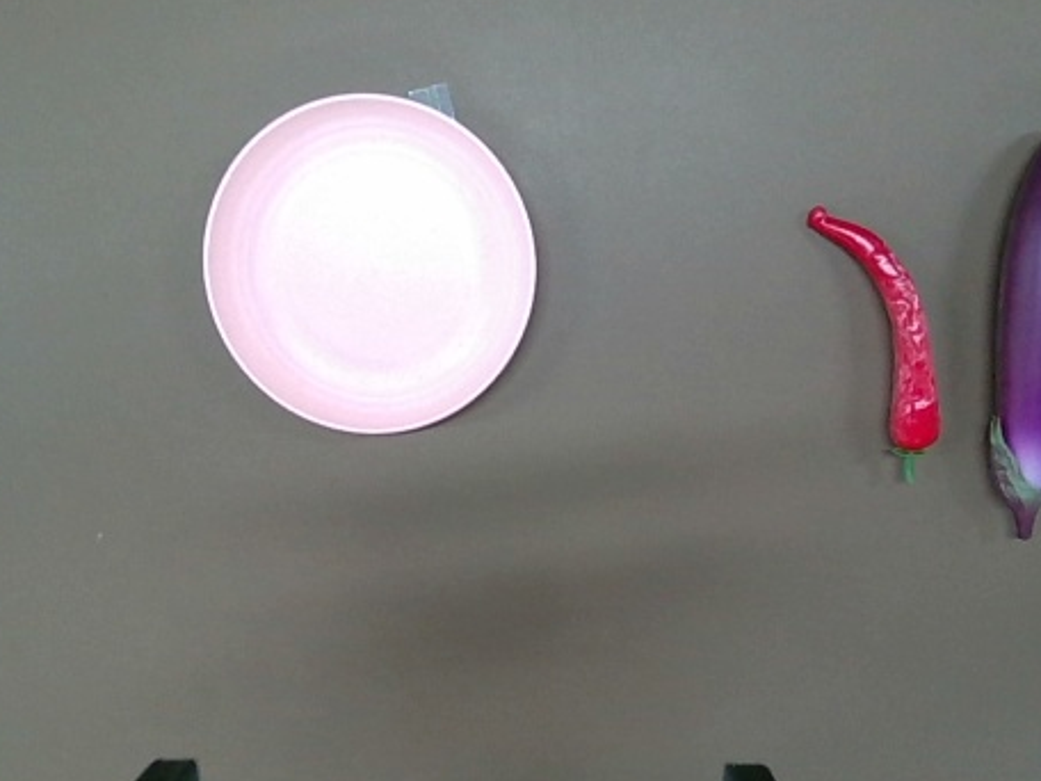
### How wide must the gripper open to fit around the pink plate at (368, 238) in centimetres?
19.4

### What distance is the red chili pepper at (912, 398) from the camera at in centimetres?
53.7

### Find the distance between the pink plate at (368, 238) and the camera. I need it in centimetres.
53.3

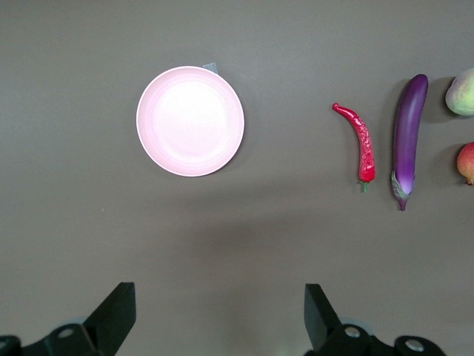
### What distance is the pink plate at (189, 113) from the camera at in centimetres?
53.3

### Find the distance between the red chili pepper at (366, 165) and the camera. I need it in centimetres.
53.7

